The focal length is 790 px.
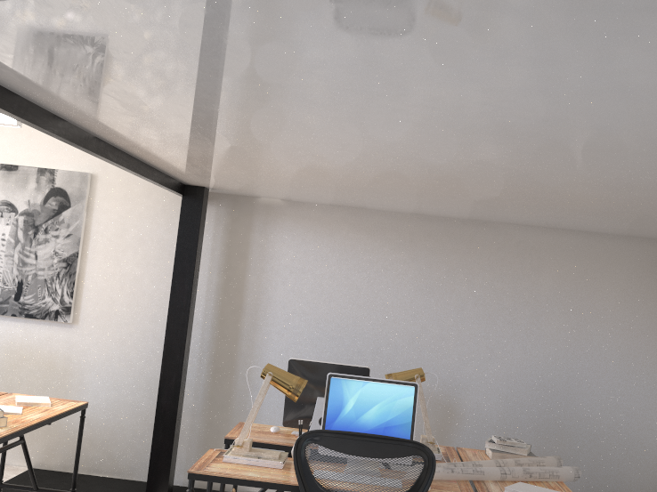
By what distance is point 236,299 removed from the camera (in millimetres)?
6175

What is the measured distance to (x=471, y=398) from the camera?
6.03 m

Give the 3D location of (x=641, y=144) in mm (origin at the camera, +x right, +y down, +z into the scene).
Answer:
(1104, -358, 2751)

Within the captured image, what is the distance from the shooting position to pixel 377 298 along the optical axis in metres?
6.11

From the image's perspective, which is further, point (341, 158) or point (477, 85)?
point (341, 158)

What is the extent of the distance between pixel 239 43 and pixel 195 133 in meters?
1.52

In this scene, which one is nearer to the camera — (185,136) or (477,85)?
(477,85)

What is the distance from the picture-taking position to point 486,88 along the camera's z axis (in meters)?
2.25

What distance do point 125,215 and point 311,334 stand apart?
5.72 feet

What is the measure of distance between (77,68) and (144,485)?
4.24 metres

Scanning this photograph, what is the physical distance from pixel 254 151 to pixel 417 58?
1977 millimetres

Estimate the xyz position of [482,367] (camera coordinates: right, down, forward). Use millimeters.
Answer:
(1178, 935, 6034)

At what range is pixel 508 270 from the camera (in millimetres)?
6058

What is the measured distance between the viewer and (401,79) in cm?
226

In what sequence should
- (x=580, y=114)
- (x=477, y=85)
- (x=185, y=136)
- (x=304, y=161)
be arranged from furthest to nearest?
(x=304, y=161) → (x=185, y=136) → (x=580, y=114) → (x=477, y=85)

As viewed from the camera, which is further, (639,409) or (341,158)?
(639,409)

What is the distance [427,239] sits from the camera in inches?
241

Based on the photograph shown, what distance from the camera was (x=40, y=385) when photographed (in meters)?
6.23

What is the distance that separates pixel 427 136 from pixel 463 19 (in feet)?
4.40

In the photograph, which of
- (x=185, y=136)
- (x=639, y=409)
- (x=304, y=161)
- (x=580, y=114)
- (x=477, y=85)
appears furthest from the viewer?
(x=639, y=409)

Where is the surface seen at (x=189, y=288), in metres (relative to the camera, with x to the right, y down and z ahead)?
(-1.02, 0.31, 5.83)

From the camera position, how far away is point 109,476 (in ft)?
20.2

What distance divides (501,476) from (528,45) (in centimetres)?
291
